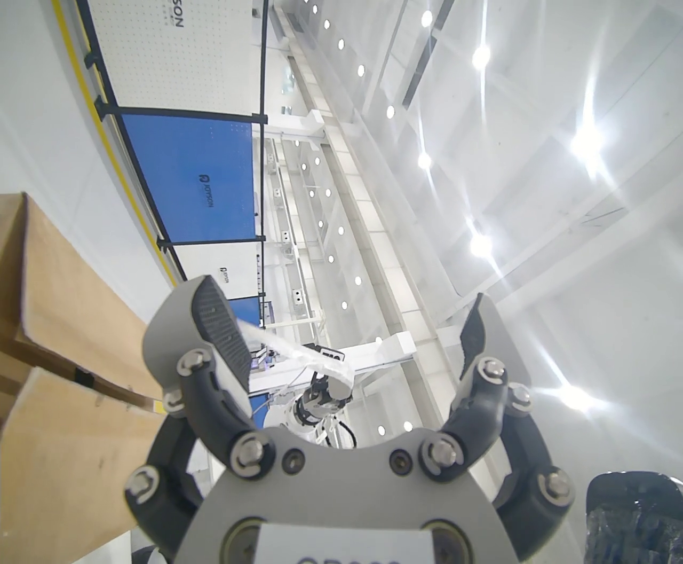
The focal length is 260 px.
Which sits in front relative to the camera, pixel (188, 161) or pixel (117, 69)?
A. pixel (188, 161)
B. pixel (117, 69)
B.
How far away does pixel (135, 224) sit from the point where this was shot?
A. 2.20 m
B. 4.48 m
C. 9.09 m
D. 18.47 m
A.
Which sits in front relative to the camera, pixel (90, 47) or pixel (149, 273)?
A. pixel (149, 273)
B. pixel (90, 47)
B.
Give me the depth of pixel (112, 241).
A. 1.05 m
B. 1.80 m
B.
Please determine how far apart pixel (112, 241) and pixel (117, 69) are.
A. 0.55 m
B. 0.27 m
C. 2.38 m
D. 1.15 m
D.
